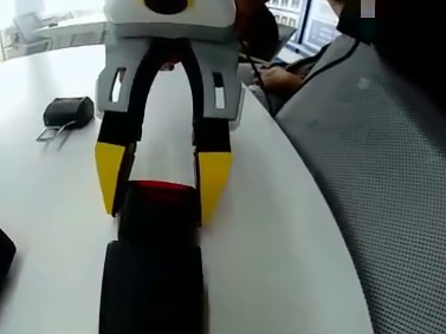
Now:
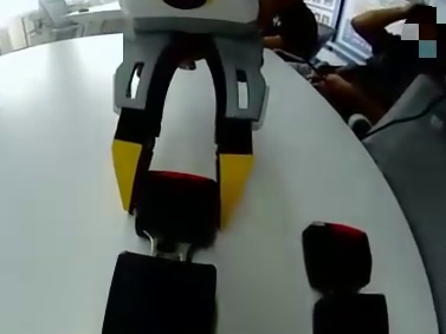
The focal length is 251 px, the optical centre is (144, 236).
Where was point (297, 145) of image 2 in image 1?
[183, 118]
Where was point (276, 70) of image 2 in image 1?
hidden
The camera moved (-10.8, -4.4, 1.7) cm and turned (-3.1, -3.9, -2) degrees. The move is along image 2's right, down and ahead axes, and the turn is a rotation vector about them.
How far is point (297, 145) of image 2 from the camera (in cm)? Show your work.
In image 1: (183, 118)
Lens distortion: too large to triangulate
Depth ≈ 23.4 cm
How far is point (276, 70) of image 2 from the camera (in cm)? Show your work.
In image 1: hidden, so can't triangulate
Depth ≈ 39.0 cm
